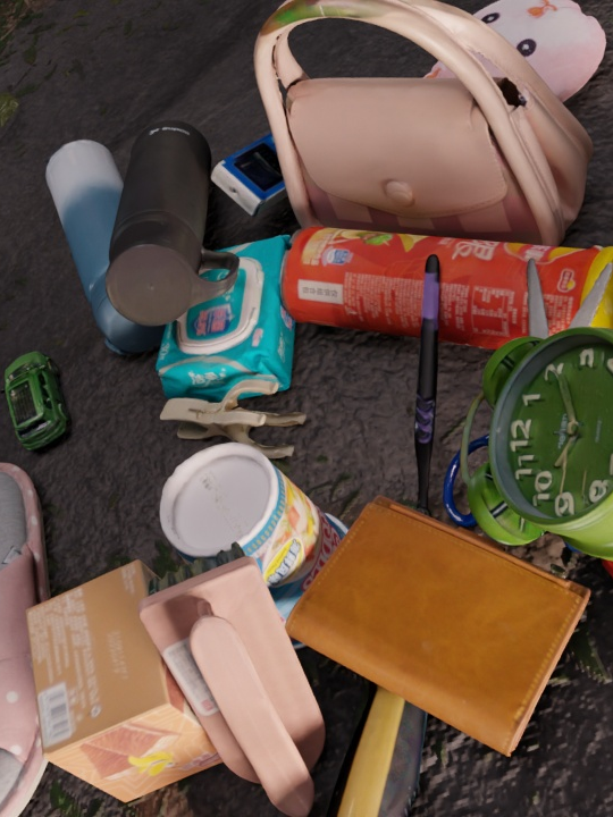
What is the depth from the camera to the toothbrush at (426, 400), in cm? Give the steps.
Opposite edges: (431, 254), (421, 512)
Real span across the line of sight ≈ 15.5 cm
Apparent span = sqrt((431 - 421)^2 + (512 - 254)^2) = 258 px
Focal length ≈ 1040 px
Depth = focal length * real span / apparent span = 1040 * 15.5 / 258 = 62.5 cm
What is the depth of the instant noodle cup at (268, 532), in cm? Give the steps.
Opposite edges: (174, 469), (320, 569)
Real span across the line of sight ≈ 10.3 cm
Apparent span = sqrt((320 - 174)^2 + (569 - 469)^2) = 177 px
Depth = focal length * real span / apparent span = 1040 * 10.3 / 177 = 60.5 cm
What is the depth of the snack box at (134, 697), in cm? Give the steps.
Opposite edges: (73, 588), (150, 794)
Real span across the line of sight ≈ 12.6 cm
Apparent span = sqrt((150 - 73)^2 + (794 - 588)^2) = 220 px
Depth = focal length * real span / apparent span = 1040 * 12.6 / 220 = 59.6 cm
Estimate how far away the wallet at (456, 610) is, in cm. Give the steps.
Opposite edges: (325, 561), (551, 675)
Real span across the line of sight ≈ 13.5 cm
Apparent span = sqrt((551 - 325)^2 + (675 - 561)^2) = 253 px
Depth = focal length * real span / apparent span = 1040 * 13.5 / 253 = 55.5 cm
